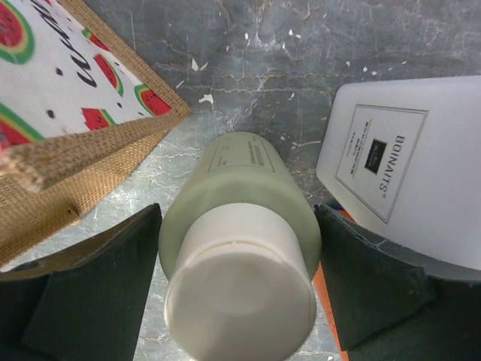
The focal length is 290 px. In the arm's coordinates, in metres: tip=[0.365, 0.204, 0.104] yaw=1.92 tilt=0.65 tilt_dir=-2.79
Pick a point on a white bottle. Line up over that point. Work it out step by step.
White bottle: at (406, 165)
Spot straight below the gripper: (236, 214)
Gap right in the picture ≈ 0.066 m
Gap up in the picture ≈ 0.031 m
Picture right, in the arm's axes = (cos(yaw), sin(yaw)) = (cos(1.92), sin(1.92)) = (-0.342, 0.940)
Picture up, in the arm's axes = (-sin(yaw), cos(yaw)) = (-0.940, -0.342)
Move = gap right * picture right + gap up * picture up = 0.066 * (-0.342, 0.940) + 0.031 * (-0.940, -0.342) = (-0.052, 0.051) m
New position = tip + move = (0.365, 0.204) + (-0.052, 0.051) = (0.313, 0.255) m
Distance to move = sqrt((-0.052)^2 + 0.051^2) = 0.073 m
Lined up already (within 0.02 m)? 0.073 >= 0.02, so no
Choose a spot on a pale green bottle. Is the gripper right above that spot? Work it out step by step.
Pale green bottle: at (240, 180)
Spot straight below the gripper: (236, 214)
Gap right in the picture ≈ 0.001 m
Gap up in the picture ≈ 0.026 m
Picture right, in the arm's axes = (cos(yaw), sin(yaw)) = (cos(1.92), sin(1.92)) = (-0.342, 0.940)
Picture up, in the arm's axes = (-sin(yaw), cos(yaw)) = (-0.940, -0.342)
Move = gap right * picture right + gap up * picture up = 0.001 * (-0.342, 0.940) + 0.026 * (-0.940, -0.342) = (-0.025, -0.008) m
New position = tip + move = (0.365, 0.204) + (-0.025, -0.008) = (0.340, 0.196) m
Distance to move = sqrt((-0.025)^2 + (-0.008)^2) = 0.026 m
Lined up (within 0.02 m)? 0.026 >= 0.02, so no
